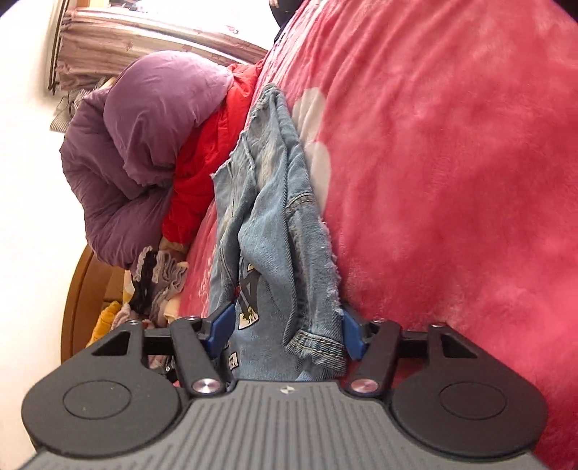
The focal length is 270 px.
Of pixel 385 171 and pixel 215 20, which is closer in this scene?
pixel 385 171

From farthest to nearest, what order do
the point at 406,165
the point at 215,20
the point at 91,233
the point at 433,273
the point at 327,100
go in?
the point at 215,20, the point at 91,233, the point at 327,100, the point at 406,165, the point at 433,273

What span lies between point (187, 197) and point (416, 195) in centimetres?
70.0

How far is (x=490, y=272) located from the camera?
0.07 m

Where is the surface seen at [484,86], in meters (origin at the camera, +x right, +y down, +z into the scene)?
(0.089, -0.071, 0.079)

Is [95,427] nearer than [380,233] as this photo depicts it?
Yes

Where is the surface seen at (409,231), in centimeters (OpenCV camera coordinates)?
(5.5, -0.6, 11.2)

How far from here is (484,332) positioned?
0.220ft

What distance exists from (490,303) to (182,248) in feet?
2.74

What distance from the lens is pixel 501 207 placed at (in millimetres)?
72

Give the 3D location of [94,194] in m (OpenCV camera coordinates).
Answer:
(-0.684, -0.179, 0.777)

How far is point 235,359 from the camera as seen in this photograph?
9.06 inches

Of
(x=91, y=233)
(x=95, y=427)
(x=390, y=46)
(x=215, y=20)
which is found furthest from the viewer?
(x=215, y=20)

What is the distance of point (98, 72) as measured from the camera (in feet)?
5.14

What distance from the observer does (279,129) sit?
26.8 cm

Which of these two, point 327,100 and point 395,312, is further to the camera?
point 327,100

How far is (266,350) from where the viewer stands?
19.4 cm

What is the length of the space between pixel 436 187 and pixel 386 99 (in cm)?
7.8

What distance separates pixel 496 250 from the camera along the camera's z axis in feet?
0.23

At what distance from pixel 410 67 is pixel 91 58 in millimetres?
2667

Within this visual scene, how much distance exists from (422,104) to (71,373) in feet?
0.58

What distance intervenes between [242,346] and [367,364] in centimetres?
18.0

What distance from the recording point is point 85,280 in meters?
1.16
